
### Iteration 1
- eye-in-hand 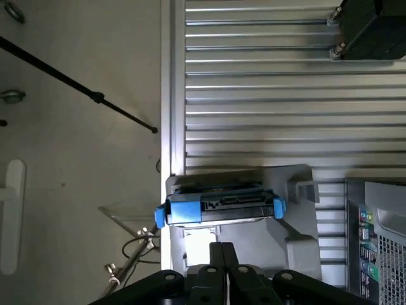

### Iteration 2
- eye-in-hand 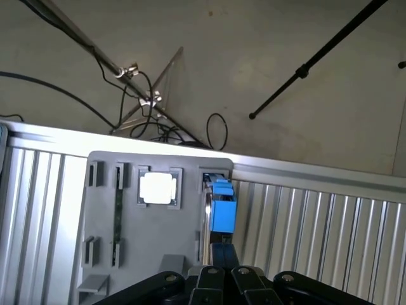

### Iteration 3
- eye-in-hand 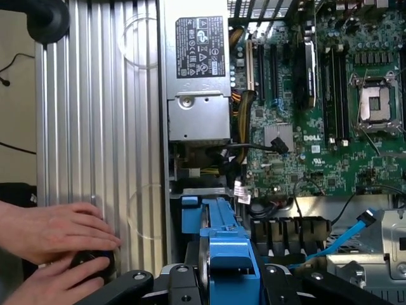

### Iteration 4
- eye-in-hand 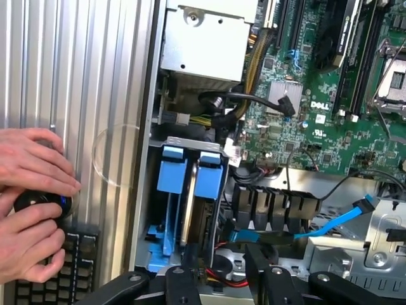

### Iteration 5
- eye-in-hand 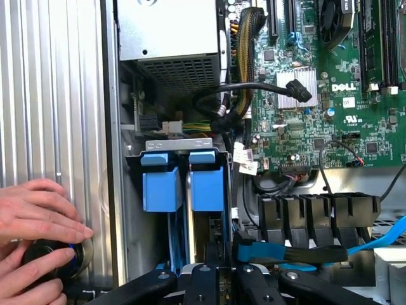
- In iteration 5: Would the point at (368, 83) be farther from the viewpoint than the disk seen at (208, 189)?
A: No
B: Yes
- B
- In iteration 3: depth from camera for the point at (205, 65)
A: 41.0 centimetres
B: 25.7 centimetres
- B
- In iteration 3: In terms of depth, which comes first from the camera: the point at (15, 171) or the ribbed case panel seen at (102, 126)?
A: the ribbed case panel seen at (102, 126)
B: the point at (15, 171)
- A
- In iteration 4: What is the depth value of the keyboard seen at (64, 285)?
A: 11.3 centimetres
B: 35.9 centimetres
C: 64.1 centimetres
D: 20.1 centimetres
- B
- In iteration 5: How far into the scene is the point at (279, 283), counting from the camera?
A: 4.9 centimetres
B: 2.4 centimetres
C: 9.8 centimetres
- C
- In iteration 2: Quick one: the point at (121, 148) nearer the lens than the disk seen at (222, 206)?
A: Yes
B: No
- B
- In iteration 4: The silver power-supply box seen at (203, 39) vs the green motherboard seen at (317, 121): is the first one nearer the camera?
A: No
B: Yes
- B
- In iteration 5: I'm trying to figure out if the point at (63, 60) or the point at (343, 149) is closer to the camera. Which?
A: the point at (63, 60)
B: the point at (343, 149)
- B
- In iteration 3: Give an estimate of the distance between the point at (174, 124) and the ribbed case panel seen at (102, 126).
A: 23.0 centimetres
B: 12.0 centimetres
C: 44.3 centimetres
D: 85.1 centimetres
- A
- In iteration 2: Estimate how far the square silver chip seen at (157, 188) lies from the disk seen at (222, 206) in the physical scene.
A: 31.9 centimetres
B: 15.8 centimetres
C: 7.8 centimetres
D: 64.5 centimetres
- B
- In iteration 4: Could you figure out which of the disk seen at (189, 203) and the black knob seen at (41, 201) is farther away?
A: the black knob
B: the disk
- A
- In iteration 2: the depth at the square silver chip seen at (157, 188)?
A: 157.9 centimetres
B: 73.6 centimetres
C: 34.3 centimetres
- C
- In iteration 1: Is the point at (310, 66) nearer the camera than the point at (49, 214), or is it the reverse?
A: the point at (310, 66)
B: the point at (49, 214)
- A
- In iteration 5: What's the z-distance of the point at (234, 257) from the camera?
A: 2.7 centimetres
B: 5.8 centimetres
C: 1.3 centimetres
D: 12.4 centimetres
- D
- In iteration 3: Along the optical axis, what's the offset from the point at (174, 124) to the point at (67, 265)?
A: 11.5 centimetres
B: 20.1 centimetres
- A
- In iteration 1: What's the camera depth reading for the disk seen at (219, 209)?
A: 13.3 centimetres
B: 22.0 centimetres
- B
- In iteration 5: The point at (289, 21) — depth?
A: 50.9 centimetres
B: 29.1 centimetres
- B
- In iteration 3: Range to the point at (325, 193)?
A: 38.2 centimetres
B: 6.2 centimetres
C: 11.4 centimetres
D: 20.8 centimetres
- A
